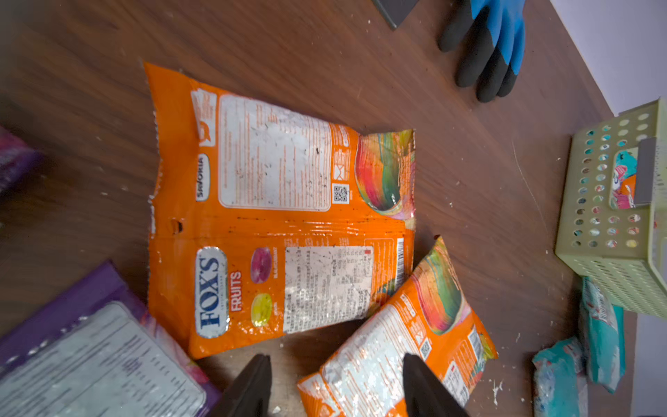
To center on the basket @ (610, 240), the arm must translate right.
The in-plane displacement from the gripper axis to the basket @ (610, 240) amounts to 33 centimetres right and 5 centimetres down.
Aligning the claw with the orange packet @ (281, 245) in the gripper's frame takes 3 centimetres left and 2 centimetres up.
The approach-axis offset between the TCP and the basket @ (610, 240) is 18 centimetres.
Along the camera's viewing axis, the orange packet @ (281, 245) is 14 centimetres out.
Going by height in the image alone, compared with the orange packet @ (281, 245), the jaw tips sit lower.
